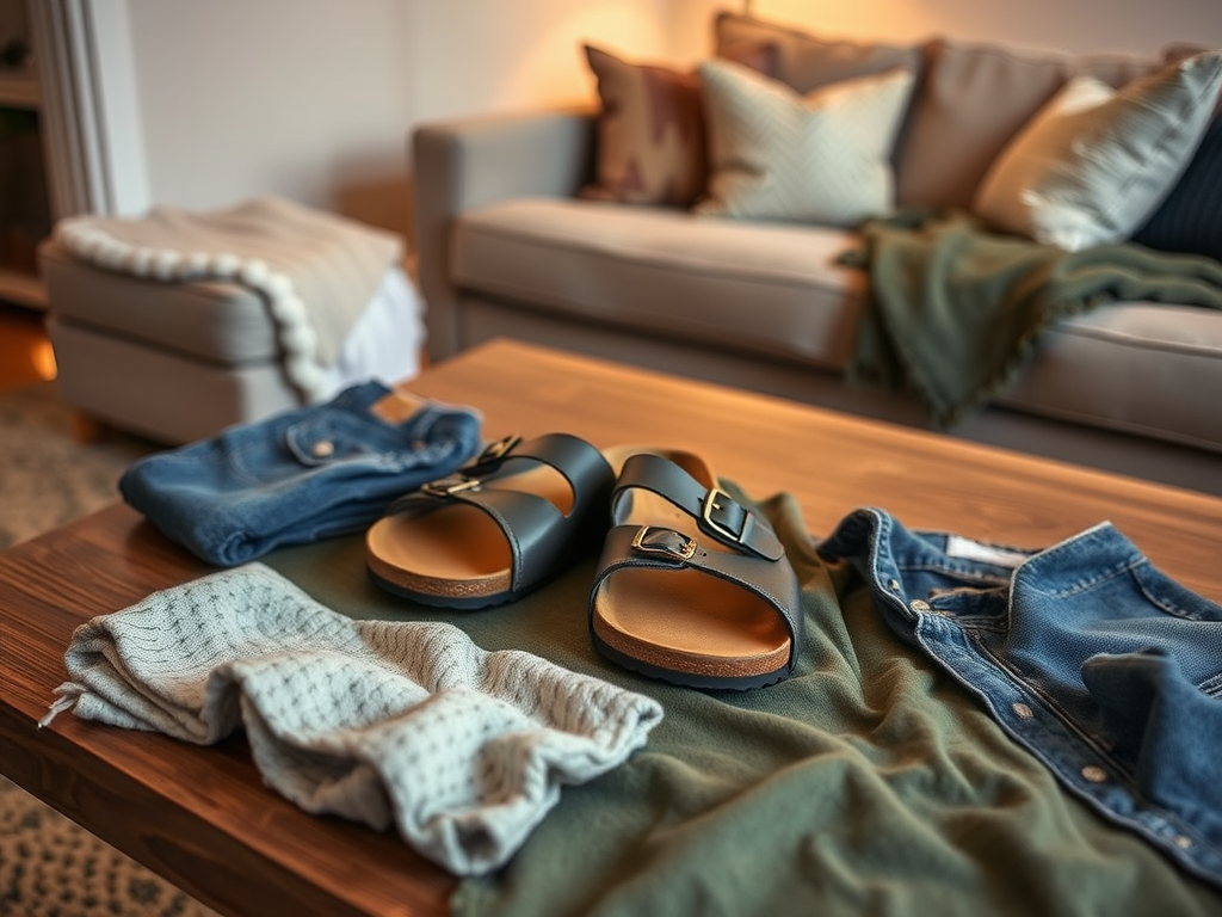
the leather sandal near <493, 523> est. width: 84 mm.
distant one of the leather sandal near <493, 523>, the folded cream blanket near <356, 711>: The leather sandal.
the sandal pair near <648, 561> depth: 922 mm.
